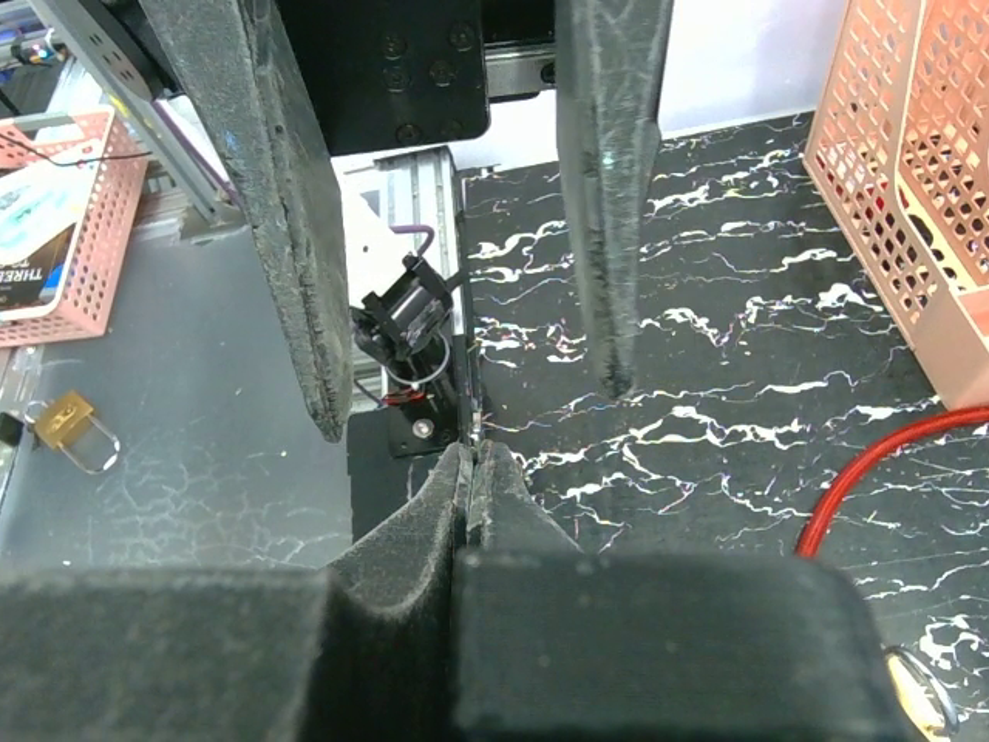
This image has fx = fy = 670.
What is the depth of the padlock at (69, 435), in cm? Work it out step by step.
Actual span ≈ 5.0 cm
Endpoints: (57, 448), (93, 412)
Span in pixels = √((93 − 57)² + (448 − 412)²) = 51 px
Distance from the camera = focal length × actual span / span in pixels = 670 × 5.0 / 51 = 65.7 cm
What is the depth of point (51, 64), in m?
1.058
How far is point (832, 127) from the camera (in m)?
0.658
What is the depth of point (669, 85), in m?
0.780
